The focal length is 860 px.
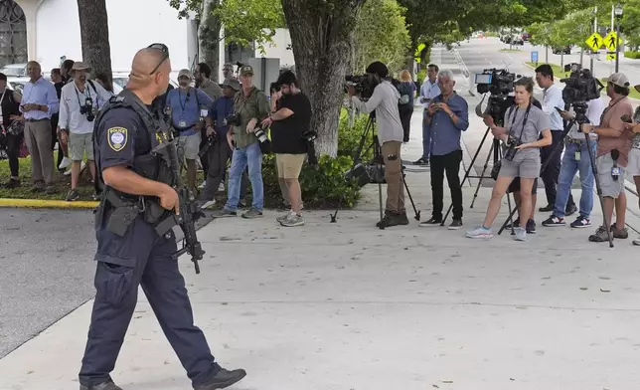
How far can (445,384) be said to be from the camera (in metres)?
4.92

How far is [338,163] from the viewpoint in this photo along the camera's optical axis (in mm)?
10828

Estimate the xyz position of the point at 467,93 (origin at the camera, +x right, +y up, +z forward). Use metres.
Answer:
(6.90, 4.76, 40.25)

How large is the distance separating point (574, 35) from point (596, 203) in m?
54.1

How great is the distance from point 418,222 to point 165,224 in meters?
5.69

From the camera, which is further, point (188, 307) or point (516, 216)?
point (516, 216)

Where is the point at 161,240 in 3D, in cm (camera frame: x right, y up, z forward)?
(-84, -24, 454)

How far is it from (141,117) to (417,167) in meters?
10.9

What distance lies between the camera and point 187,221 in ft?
15.2

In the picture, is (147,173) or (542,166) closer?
(147,173)

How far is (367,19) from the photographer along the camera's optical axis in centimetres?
2212

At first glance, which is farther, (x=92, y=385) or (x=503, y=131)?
(x=503, y=131)

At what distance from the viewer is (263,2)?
27641 mm

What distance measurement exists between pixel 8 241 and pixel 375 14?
49.8ft

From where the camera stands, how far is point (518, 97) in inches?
330

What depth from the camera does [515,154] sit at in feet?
27.8

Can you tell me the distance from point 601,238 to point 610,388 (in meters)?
3.95

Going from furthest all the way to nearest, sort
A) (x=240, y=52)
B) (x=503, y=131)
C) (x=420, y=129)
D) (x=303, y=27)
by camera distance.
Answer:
(x=240, y=52), (x=420, y=129), (x=303, y=27), (x=503, y=131)

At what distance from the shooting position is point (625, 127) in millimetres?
8391

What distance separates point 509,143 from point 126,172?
501 cm

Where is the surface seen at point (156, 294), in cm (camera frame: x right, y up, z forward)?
(-87, -53, 461)

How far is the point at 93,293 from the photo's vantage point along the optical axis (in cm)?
697

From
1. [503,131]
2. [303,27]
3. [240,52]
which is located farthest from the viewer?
[240,52]
